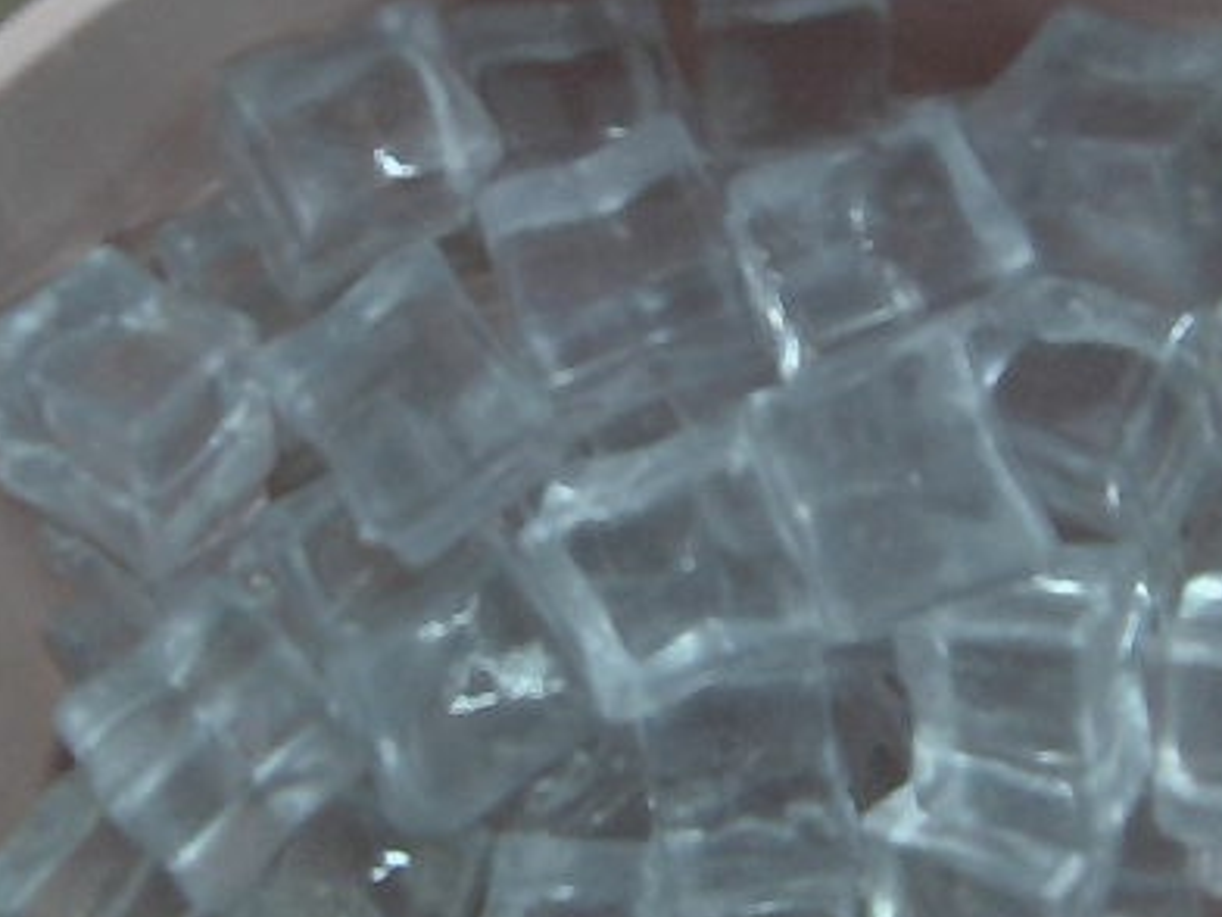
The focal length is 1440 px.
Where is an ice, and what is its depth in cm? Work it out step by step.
Location: (868, 235)
Opposite edges: (747, 279), (987, 181)
Span in pixels = √((987 − 747)² + (279 − 181)²) = 259 px
Physical span ≈ 2.6 cm
Depth = focal length × physical span / span in pixels = 1440 × 2.6 / 259 = 14.5 cm
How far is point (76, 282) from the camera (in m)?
0.15
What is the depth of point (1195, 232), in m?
0.14
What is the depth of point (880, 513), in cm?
14.8
